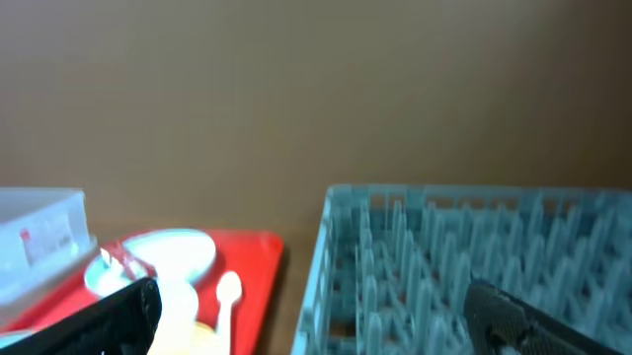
**Question:** Of the spot at pixel (393, 230) and the spot at pixel (442, 300), which one is farther from the camera?
**Answer:** The spot at pixel (393, 230)

**Question:** depth from camera for the spot at pixel (539, 221)
**Answer:** Around 530 mm

**Question:** From the spot at pixel (442, 300), how far is the spot at pixel (475, 203)?
**Answer:** Around 212 mm

**Question:** How far into the scene is the spot at pixel (475, 203), counting from the camera?
**Answer:** Around 556 mm

**Question:** Tell me the distance from the viewpoint to the spot at pixel (573, 247).
**Answer:** Around 491 mm

**Question:** Please determine how far apart the spot at pixel (539, 221) and the spot at pixel (180, 78) are.
**Answer:** Around 685 mm

**Question:** How far from the camera would you say the spot at pixel (323, 39) is?
**Answer:** Around 554 mm

